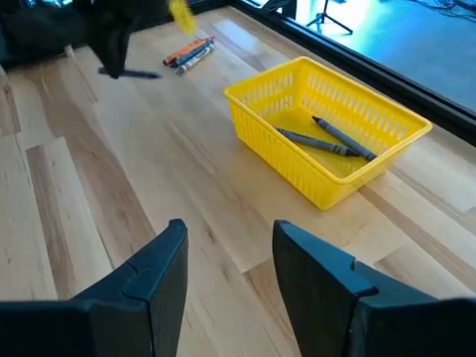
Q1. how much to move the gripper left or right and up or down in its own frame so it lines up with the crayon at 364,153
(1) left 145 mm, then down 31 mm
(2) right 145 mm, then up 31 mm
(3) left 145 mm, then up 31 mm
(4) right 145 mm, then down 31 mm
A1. 4

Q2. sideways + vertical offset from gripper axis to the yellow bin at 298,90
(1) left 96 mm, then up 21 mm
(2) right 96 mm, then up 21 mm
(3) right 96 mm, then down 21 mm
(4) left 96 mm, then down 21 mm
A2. 2

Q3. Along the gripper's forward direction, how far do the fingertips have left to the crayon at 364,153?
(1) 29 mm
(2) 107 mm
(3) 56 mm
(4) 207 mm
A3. 4

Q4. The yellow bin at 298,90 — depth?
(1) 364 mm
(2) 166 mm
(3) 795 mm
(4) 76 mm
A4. 1

